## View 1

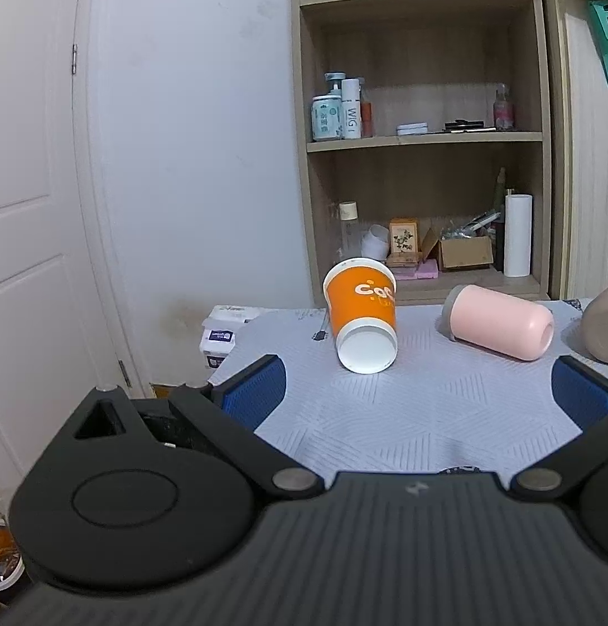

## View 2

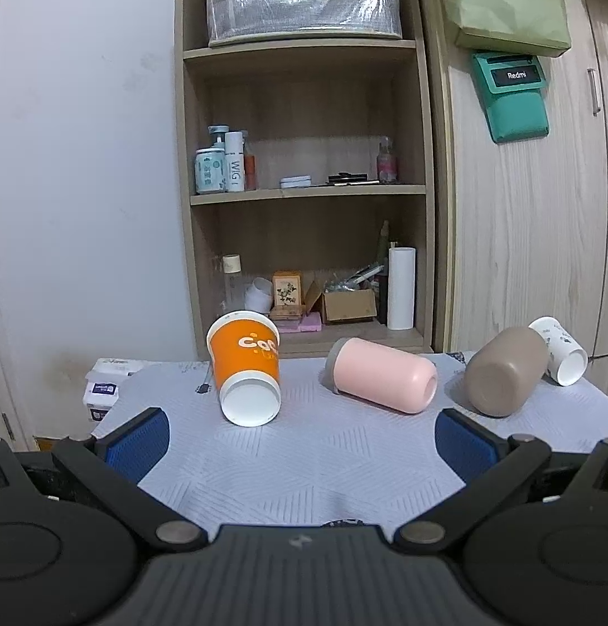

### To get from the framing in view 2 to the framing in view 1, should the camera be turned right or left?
left

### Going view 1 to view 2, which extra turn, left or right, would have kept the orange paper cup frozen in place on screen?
left

